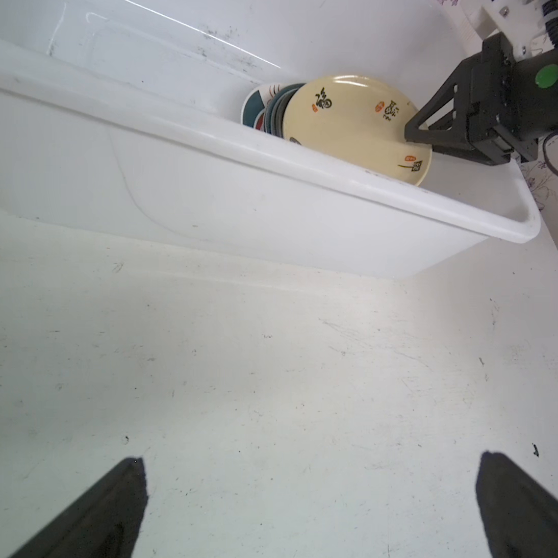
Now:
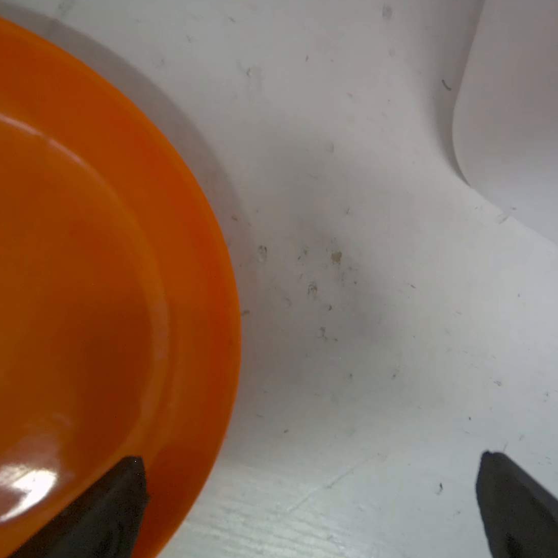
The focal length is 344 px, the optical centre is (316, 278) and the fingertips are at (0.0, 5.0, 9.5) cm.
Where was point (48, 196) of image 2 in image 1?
out of view
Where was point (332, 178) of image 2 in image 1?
out of view
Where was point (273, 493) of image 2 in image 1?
out of view
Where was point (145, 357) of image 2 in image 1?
out of view
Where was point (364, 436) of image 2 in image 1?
[46, 433]
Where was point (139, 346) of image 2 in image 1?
out of view
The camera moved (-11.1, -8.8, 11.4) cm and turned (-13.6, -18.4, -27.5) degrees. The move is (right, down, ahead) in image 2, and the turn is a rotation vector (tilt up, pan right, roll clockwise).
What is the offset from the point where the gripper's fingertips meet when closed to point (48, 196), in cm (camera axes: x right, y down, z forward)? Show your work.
In image 1: out of view, so can't triangulate
Depth ≈ 9.1 cm
Right of the camera ≈ -7.1 cm
Down from the camera ≈ -2.0 cm
Offset = (right, down, depth) - fingertips = (-7.1, -2.0, 9.1) - (0.0, 5.0, 9.5) = (-7.1, -7.0, -0.4) cm
Between the fingers? no
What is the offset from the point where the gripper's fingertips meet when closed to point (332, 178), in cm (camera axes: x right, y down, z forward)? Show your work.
In image 1: out of view, so can't triangulate
Depth ≈ 12.5 cm
Right of the camera ≈ 0.6 cm
Down from the camera ≈ -3.4 cm
Offset = (right, down, depth) - fingertips = (0.6, -3.4, 12.5) - (0.0, 5.0, 9.5) = (0.6, -8.4, 3.0) cm
Between the fingers? no
